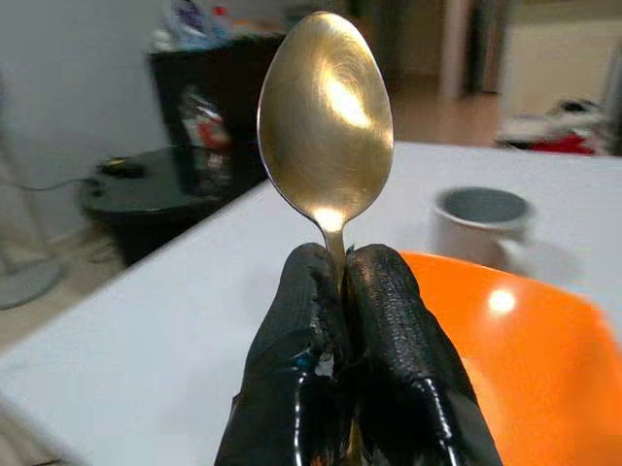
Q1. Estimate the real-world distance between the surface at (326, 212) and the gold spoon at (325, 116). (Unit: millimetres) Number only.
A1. 27

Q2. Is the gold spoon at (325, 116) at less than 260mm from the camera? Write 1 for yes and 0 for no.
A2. 1

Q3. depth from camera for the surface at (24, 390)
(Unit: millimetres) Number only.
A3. 306

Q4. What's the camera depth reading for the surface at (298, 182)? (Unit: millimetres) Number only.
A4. 113

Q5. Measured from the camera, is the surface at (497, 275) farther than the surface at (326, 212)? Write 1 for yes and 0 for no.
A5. 1

